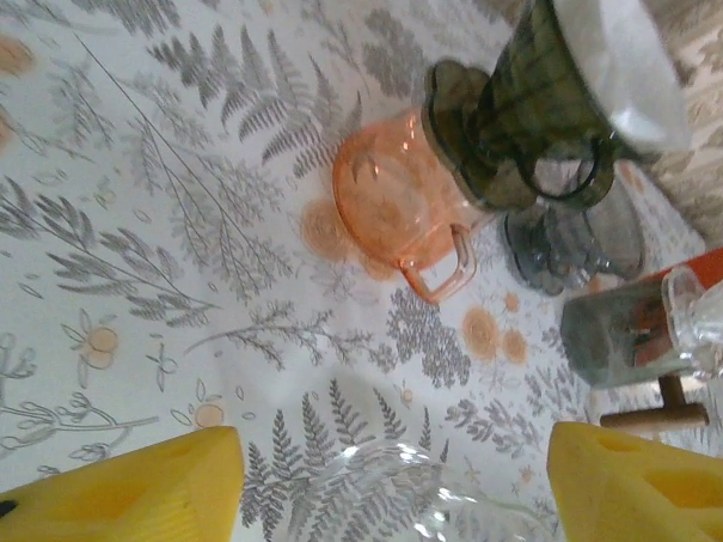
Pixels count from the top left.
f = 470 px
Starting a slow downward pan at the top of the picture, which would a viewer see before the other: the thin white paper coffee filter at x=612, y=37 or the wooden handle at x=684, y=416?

The thin white paper coffee filter.

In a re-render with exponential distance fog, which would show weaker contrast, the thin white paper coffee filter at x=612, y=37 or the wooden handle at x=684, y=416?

The wooden handle.

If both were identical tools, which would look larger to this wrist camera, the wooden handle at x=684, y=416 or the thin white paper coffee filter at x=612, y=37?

The thin white paper coffee filter.

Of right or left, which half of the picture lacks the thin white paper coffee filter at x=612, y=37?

Left.

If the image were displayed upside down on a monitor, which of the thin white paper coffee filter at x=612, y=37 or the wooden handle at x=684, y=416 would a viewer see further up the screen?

The wooden handle.

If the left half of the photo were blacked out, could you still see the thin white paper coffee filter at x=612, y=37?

Yes.

